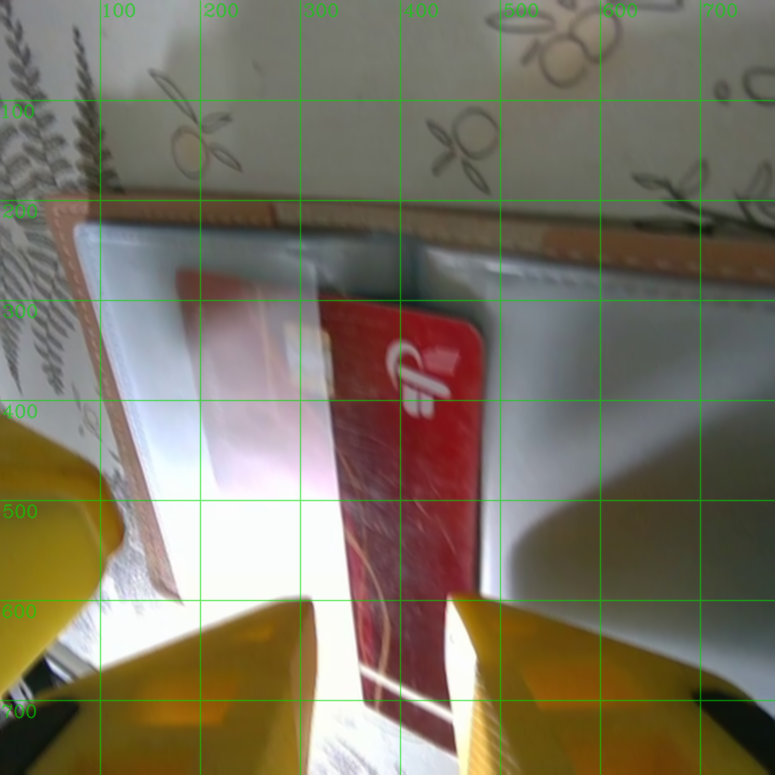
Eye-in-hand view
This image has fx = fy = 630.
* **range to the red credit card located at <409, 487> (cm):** 9
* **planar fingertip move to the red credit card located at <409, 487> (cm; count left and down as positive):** (0, -2)
